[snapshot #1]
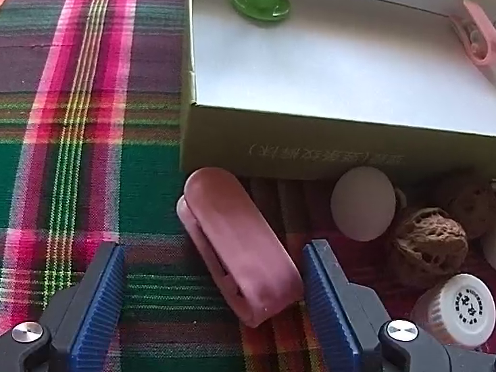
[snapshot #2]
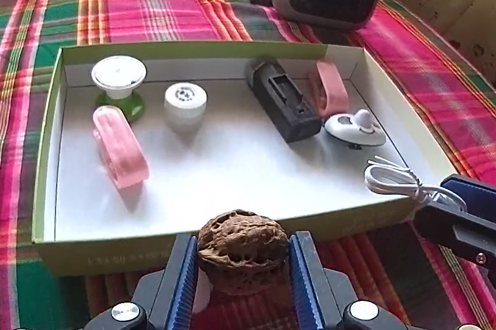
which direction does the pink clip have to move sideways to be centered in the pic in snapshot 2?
right
